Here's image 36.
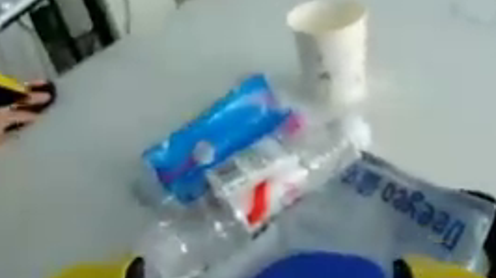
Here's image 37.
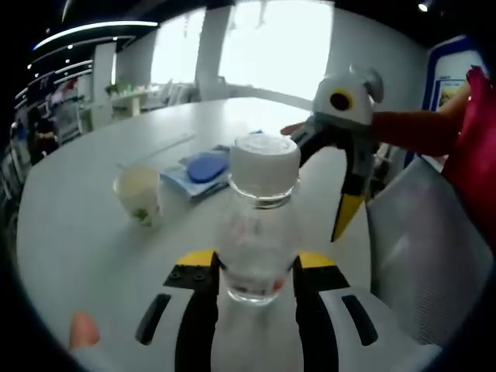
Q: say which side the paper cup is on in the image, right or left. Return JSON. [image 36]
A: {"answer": "right"}
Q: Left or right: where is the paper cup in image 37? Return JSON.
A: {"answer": "left"}
